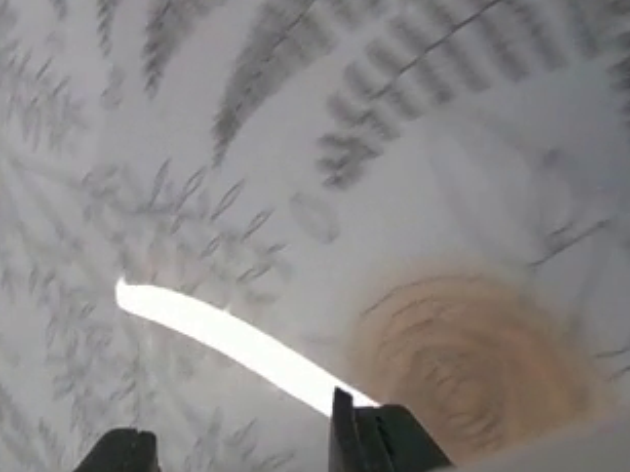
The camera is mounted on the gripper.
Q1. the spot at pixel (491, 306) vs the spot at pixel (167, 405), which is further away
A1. The spot at pixel (167, 405).

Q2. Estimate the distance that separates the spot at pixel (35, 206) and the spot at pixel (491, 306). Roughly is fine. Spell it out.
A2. Ninety-six millimetres.

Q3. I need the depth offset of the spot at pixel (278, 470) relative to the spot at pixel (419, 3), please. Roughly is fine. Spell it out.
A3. Thirty-six millimetres.

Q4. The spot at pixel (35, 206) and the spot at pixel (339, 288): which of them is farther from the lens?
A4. The spot at pixel (35, 206).

